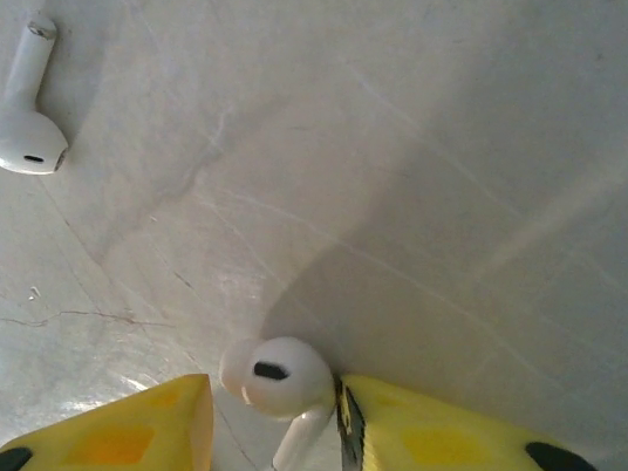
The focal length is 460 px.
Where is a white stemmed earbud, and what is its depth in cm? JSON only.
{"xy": [277, 377], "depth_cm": 8.9}
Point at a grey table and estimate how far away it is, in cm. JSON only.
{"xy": [427, 118], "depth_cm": 6.8}
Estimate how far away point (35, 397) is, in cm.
15.0
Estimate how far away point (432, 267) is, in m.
0.076
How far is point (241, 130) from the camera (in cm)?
8.3
